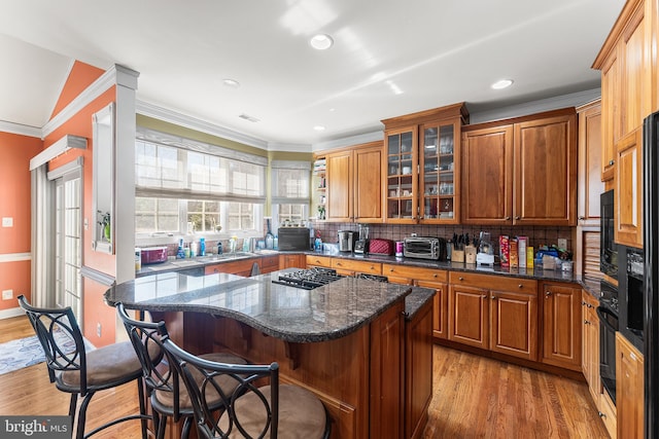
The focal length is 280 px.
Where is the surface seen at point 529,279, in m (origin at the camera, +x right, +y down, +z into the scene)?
(1.86, 0.56, 2.59)

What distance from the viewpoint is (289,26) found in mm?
1894

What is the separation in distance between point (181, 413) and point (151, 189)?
2965 mm

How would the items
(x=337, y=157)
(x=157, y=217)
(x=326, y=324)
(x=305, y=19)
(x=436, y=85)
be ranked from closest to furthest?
(x=326, y=324) → (x=305, y=19) → (x=436, y=85) → (x=157, y=217) → (x=337, y=157)

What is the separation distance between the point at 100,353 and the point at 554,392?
333 centimetres

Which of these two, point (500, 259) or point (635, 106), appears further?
point (500, 259)

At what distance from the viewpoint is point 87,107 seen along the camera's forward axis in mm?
2891

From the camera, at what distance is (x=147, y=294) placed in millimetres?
1503

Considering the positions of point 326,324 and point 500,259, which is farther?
point 500,259

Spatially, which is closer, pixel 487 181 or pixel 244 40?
pixel 244 40

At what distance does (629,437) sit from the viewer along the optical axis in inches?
50.6

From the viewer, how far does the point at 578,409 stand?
6.93 ft

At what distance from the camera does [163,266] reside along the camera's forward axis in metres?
3.06

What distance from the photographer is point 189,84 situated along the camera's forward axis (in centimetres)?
278

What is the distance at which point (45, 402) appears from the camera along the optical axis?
7.05 ft

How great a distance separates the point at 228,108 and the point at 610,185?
368 cm

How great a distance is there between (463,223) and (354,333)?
8.52 feet

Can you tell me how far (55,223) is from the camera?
403cm

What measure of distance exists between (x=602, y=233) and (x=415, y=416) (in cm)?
177

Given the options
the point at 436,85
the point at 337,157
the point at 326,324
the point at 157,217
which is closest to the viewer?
the point at 326,324

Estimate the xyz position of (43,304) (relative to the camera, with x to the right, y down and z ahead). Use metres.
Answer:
(-4.09, 1.22, 3.99)

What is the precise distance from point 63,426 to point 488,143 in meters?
4.39

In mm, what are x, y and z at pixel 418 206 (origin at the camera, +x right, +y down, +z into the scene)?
(1124, -169, 3514)
